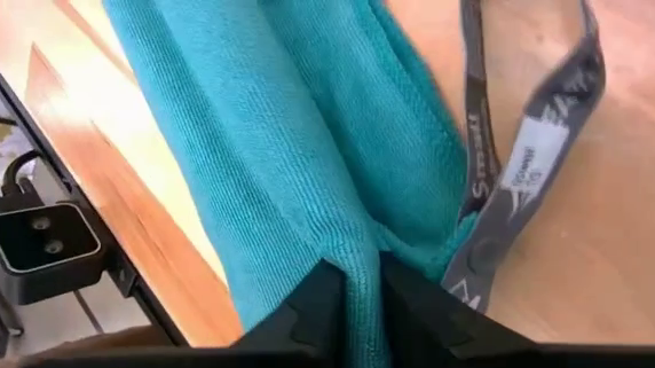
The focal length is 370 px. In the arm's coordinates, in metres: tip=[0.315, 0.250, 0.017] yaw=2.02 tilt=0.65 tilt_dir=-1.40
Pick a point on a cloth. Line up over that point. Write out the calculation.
Cloth: at (364, 164)
Spot straight below the gripper: (399, 250)
Gap right in the picture ≈ -0.011 m
Gap up in the picture ≈ 0.030 m
Picture right, in the arm's axes = (cos(yaw), sin(yaw)) = (cos(2.02), sin(2.02)) = (-0.434, 0.901)
Picture up, in the arm's axes = (-sin(yaw), cos(yaw)) = (-0.901, -0.434)
Move = gap right · picture right + gap up · picture up = -0.011 · (-0.434, 0.901) + 0.030 · (-0.901, -0.434) = (-0.022, -0.023) m
New position = tip + move = (0.315, 0.250) + (-0.022, -0.023) = (0.293, 0.227) m
Distance to move = √((-0.022)² + (-0.023)²) = 0.032 m
Already lined up (within 0.02 m)? 0.032 ≥ 0.02, so no
